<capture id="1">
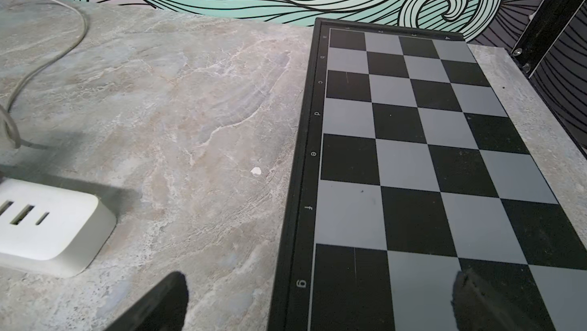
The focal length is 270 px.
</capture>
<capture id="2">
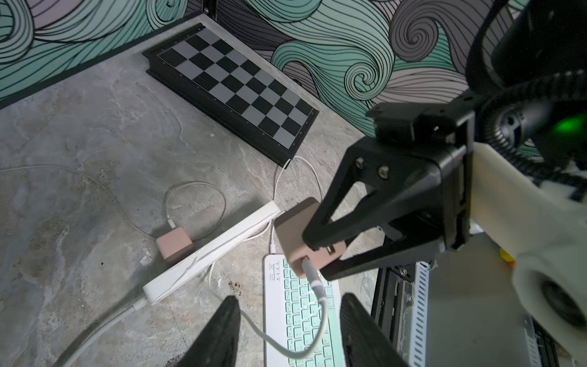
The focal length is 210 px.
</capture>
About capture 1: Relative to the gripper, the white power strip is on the left.
